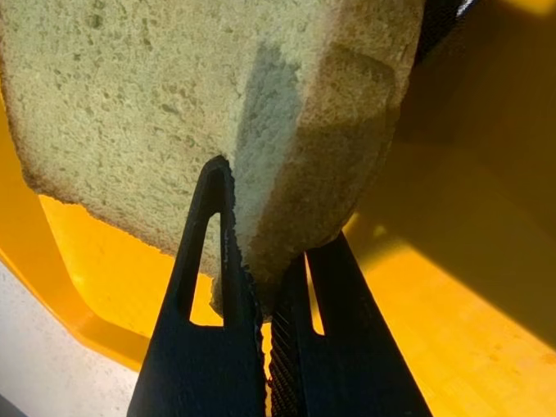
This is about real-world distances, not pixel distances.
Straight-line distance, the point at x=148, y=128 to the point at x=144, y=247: 10.6 centimeters.
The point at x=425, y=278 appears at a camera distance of 14.8 centimeters.
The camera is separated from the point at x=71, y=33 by 14.1 centimeters.
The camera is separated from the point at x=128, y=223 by 15.4 centimeters.
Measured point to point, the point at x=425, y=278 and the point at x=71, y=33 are 11.8 centimeters apart.
